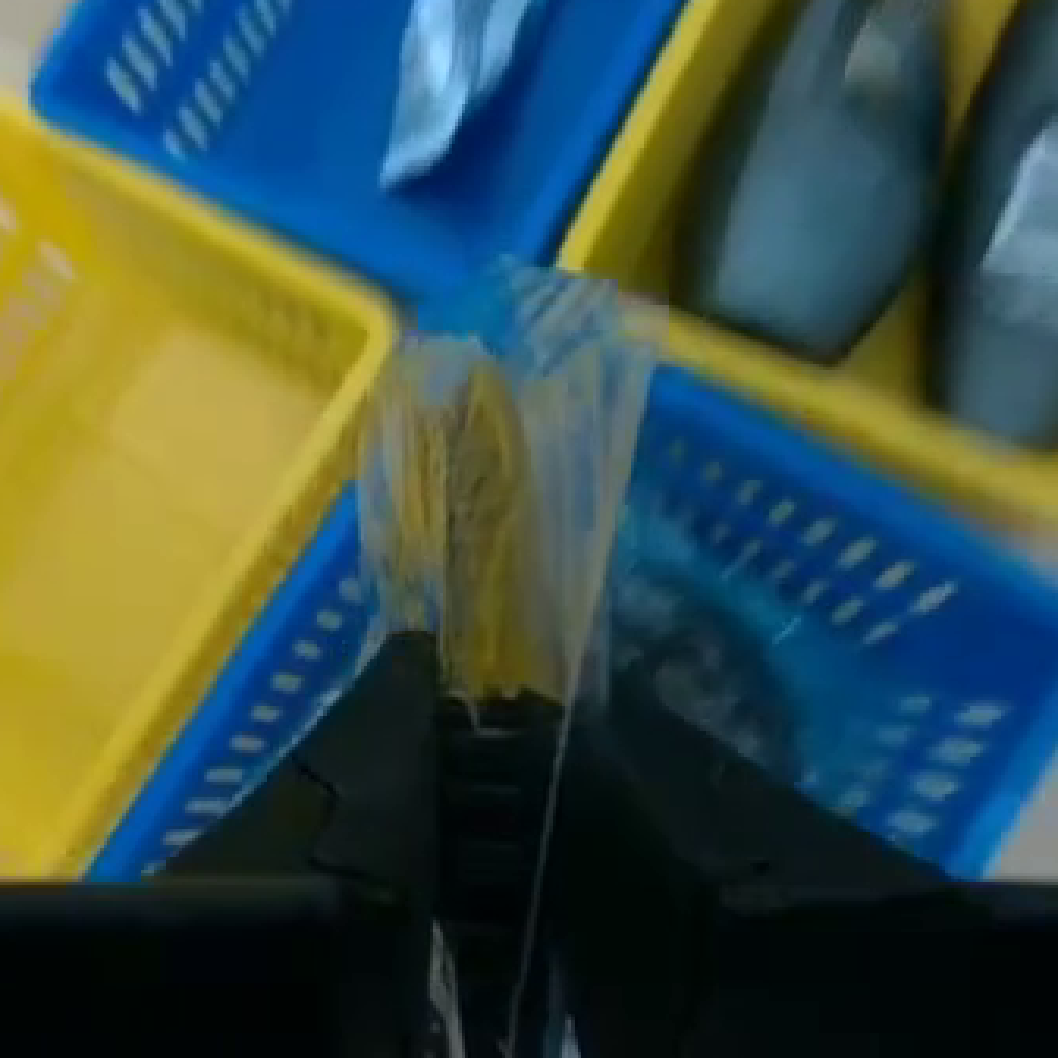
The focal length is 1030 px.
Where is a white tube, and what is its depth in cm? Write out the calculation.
Pixel: (469, 17)
Edges: (405, 26), (506, 71)
Span in the image = √((506 - 405)² + (71 - 26)²) = 111 px
Physical span ≈ 2.5 cm
Distance from the camera = focal length × physical span / span in the image = 1030 × 2.5 / 111 = 23.2 cm
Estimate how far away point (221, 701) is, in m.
0.18
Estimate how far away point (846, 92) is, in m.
0.18
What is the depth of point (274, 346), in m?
0.24
